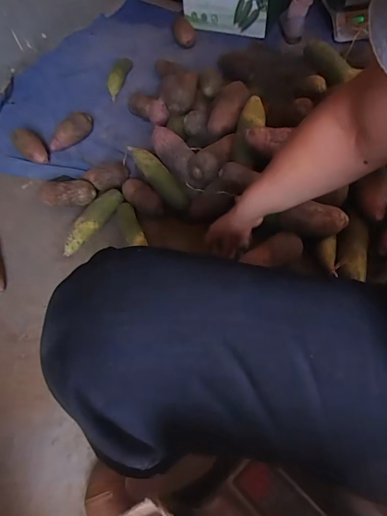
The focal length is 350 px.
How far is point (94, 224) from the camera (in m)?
0.805
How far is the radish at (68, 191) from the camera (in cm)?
86.4
